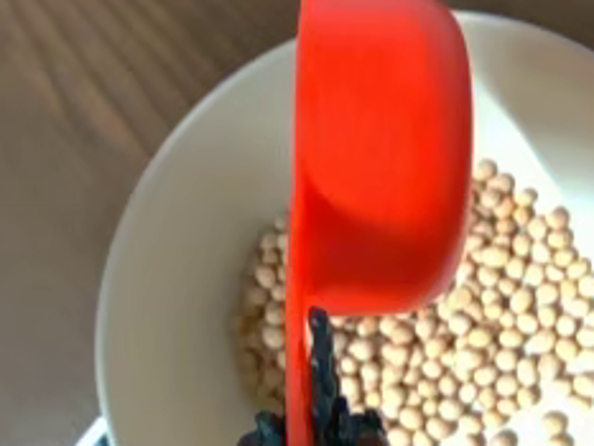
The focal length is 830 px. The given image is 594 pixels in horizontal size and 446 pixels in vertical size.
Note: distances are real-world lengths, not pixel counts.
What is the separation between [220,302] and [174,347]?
0.026 meters

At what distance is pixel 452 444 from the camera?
255 millimetres

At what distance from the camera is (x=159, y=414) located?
235 millimetres

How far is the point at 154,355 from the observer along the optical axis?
0.790 ft

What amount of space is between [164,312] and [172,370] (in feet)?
0.057

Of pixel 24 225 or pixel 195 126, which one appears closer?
pixel 195 126

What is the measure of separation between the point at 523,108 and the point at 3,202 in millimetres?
242

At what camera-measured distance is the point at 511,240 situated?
262 millimetres

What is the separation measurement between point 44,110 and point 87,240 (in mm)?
69

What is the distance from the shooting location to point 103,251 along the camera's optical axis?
13.91 inches

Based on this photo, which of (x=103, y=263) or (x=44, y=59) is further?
(x=44, y=59)

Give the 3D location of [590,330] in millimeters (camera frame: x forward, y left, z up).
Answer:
(251, -88, -32)

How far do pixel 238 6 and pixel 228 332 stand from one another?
0.162m

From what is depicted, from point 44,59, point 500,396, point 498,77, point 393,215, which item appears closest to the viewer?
point 393,215

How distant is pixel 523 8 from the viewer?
1.071 feet

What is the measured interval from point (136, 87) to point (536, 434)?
0.735ft

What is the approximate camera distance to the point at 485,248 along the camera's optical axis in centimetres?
26.3

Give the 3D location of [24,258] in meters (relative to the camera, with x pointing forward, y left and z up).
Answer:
(0.364, 0.120, -0.016)

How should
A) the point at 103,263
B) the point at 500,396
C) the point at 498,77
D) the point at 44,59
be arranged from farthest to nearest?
the point at 44,59
the point at 103,263
the point at 500,396
the point at 498,77

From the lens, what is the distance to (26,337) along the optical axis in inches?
13.94

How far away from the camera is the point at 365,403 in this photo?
26.3 cm

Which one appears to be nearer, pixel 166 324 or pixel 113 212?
pixel 166 324

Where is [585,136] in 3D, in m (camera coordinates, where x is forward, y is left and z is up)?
(0.227, -0.079, 0.024)
